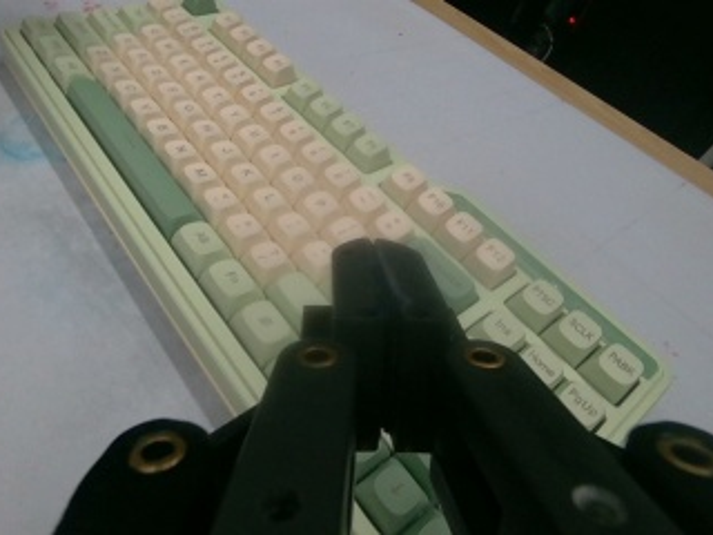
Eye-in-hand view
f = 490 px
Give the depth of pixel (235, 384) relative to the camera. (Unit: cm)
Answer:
~17 centimetres
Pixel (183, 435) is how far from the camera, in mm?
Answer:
~60 millimetres
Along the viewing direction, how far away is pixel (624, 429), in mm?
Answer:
~186 millimetres
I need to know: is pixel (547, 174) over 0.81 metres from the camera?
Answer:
no
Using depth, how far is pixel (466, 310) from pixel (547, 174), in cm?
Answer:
~19 centimetres
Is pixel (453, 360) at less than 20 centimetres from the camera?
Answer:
yes
